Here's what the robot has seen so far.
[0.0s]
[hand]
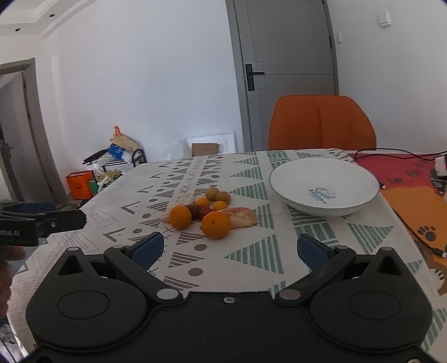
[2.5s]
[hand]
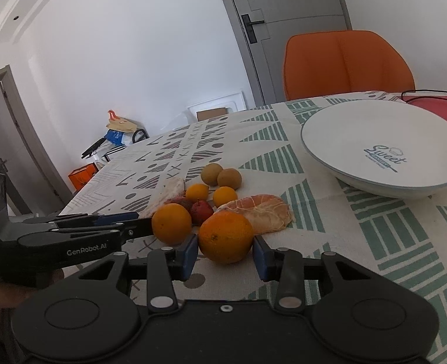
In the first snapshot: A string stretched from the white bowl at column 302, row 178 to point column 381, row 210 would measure 0.176 metres.
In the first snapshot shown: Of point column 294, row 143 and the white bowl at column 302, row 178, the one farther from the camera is point column 294, row 143.
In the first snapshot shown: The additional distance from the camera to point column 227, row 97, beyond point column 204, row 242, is 1.372 metres.
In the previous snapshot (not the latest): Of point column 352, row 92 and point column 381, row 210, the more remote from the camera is point column 352, row 92.
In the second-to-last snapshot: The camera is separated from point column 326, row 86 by 1.510 metres.
